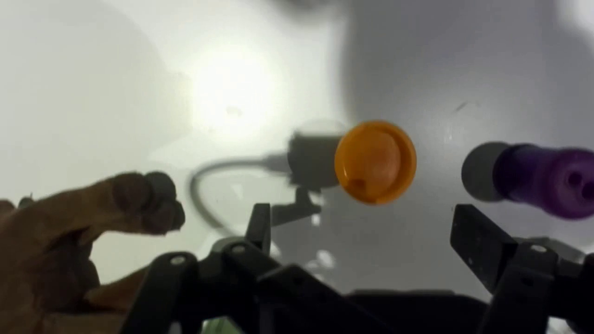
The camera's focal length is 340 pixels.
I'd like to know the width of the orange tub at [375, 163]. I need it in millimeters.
around 50 millimeters

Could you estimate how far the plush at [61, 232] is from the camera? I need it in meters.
around 0.221 meters

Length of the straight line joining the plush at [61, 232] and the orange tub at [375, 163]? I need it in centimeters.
around 20.6 centimeters

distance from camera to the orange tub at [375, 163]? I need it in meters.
around 0.211 meters

